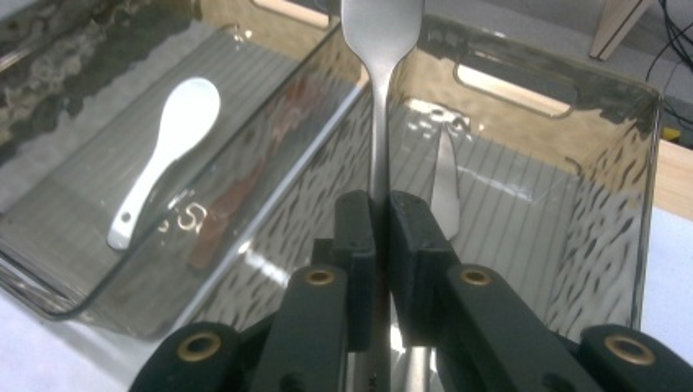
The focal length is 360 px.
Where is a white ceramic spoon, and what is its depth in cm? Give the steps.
Location: (193, 102)
Edges: (121, 248), (205, 80)
Apparent size = sqrt((205 - 121)**2 + (248 - 80)**2) = 188 px
Actual size ~ 13.3 cm
Depth = focal length * actual size / apparent size = 360 * 13.3 / 188 = 25.5 cm
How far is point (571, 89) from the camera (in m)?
0.230
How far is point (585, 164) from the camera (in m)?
0.261
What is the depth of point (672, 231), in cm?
24.2
